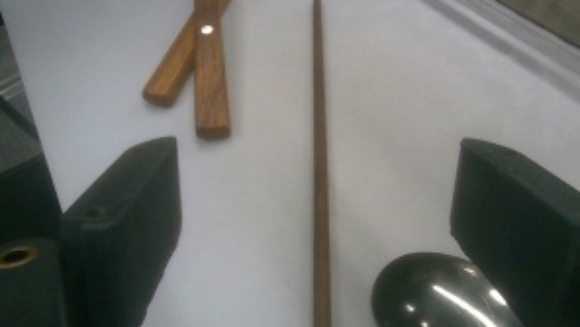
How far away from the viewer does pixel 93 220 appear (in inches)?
2.58

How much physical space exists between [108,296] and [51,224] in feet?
0.924

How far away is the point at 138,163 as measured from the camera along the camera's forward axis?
8.6 centimetres

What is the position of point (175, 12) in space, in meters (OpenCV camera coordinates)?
(-0.071, -0.094, 0.257)

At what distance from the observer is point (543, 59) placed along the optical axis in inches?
8.01

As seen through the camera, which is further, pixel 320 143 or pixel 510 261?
pixel 320 143

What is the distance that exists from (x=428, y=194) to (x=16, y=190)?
0.349 m

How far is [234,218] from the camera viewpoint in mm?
181

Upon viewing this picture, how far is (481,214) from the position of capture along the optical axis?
0.092m

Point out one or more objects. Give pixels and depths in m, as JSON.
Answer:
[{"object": "metal spoon bowl", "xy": [435, 312], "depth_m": 0.152}]

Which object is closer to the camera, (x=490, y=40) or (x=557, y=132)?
(x=557, y=132)

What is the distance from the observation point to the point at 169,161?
0.091 metres

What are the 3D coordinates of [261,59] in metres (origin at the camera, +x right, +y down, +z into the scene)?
(-0.015, -0.056, 0.227)

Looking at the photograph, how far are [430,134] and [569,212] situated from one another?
0.405ft

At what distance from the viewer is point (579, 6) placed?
0.187m

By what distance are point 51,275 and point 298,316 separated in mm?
112

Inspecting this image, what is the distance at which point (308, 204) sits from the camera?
0.592 feet

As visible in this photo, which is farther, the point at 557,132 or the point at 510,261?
the point at 557,132
